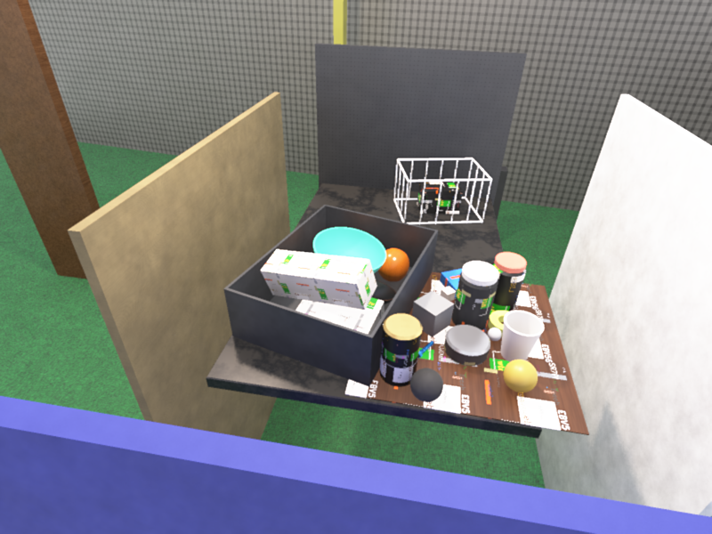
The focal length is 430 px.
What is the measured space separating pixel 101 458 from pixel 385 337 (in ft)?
1.627

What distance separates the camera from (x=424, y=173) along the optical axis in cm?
143.3

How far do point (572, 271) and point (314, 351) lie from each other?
1.052 m

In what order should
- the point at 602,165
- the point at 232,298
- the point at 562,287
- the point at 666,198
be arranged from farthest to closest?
the point at 562,287
the point at 602,165
the point at 666,198
the point at 232,298

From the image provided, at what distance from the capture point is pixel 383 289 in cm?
97.1

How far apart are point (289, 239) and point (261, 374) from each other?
0.317 meters

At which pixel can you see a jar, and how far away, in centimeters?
[508, 280], 89.1 centimeters

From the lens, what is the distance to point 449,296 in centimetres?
96.4

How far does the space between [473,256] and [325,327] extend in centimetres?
56.1

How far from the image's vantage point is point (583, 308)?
132.0cm

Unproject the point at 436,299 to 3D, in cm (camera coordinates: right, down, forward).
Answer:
(16.6, 6.7, 88.4)

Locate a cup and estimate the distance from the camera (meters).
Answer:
[517,341], 0.780 meters

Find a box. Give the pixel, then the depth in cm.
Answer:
[444, 198], 131.1 cm

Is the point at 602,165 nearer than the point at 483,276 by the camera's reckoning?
No

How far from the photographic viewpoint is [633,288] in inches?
40.98

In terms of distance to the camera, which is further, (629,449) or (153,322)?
(629,449)

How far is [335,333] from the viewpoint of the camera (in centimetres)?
72.8

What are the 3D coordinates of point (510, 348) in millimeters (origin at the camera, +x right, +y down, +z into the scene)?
(290, 153, 802)

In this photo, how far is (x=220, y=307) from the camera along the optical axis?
1.120 metres

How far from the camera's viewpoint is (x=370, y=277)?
0.789 meters
